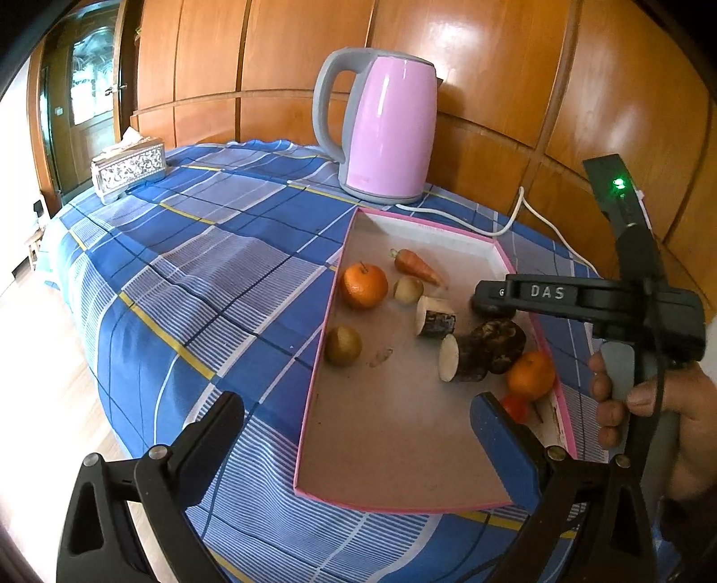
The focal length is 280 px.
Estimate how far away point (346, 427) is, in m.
0.161
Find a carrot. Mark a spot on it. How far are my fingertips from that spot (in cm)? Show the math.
Where the fingertips would meet: pixel (355, 383), depth ≈ 13.1 cm
Carrot: pixel (417, 266), depth ≈ 26.7 cm
Ahead = object depth - fingertip depth = 26.7 - 13.1 = 13.6 cm
Right of the fingertips ≈ 6.1 cm
Down from the fingertips ≈ -8.0 cm
Total distance = sqrt(ahead^2 + right^2 + down^2) = sqrt(13.6^2 + 6.1^2 + (-8.0)^2) = 16.9 cm
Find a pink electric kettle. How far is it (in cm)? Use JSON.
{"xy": [386, 126], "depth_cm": 31.4}
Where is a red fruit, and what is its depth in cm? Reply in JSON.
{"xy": [516, 407], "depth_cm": 15.9}
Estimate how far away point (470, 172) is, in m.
0.466
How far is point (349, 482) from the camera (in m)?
0.137
